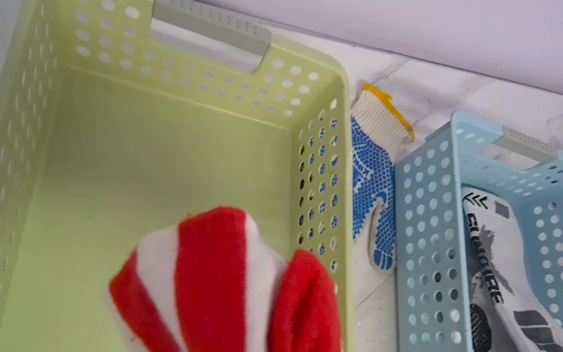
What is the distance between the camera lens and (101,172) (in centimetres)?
28.6

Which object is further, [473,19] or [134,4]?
[473,19]

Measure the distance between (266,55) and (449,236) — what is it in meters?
0.192

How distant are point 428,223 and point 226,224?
0.280 metres

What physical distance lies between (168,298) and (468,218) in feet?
1.279

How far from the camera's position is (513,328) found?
33.0 centimetres

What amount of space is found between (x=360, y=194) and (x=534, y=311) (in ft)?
0.632

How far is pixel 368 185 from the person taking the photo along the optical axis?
15.08 inches

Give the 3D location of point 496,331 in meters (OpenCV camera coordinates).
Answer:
(0.206, 0.141, 0.365)

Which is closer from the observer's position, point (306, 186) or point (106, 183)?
point (106, 183)

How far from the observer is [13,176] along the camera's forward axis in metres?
0.222

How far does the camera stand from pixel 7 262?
22.9 cm

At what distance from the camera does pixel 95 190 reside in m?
0.279

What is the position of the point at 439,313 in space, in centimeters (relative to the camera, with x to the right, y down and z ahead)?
(12.4, 10.3, 30.1)

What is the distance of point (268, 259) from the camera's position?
3.51 inches

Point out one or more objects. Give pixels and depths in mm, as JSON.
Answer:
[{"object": "red-and-white striped sock", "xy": [231, 317], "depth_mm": 77}]

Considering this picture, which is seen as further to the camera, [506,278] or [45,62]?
[506,278]

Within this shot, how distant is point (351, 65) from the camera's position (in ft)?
1.430
